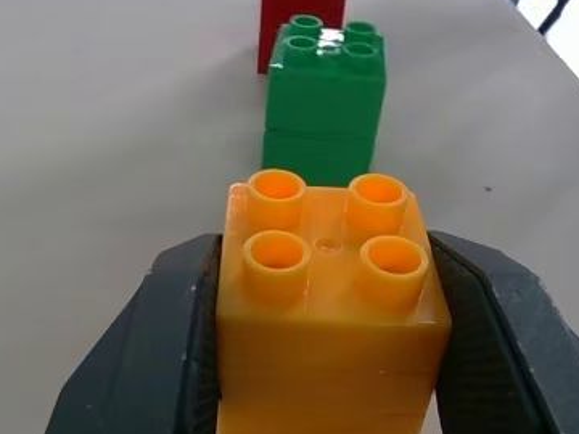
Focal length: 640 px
the surface at 563,176/the surface at 266,407 farther from lens ... The surface at 563,176.
measured distance the surface at 520,74 to the surface at 266,407 ... 21 centimeters.
viewer distance to the surface at 285,245 ... 9 centimeters.
